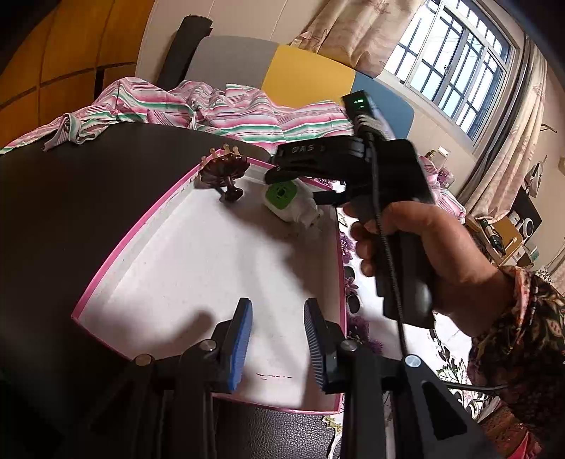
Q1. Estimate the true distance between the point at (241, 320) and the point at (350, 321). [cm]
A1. About 14.6 centimeters, straight-line.

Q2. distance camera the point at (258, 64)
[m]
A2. It's 0.709 meters away.

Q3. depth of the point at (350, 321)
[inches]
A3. I'd estimate 7.9 inches.

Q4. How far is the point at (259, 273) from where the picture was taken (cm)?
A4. Maybe 20.7 centimeters.

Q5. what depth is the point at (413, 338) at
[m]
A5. Roughly 0.213 meters.

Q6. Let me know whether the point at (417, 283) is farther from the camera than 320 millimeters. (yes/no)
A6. no

